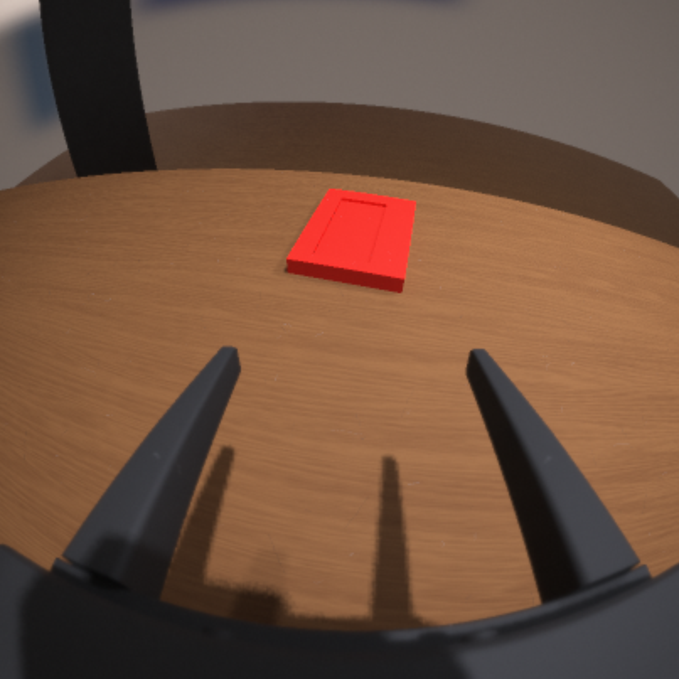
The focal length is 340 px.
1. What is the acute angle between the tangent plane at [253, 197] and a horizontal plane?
around 0°
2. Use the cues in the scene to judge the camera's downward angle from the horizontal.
around 51°
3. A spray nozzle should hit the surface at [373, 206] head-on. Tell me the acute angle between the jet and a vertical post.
around 7°
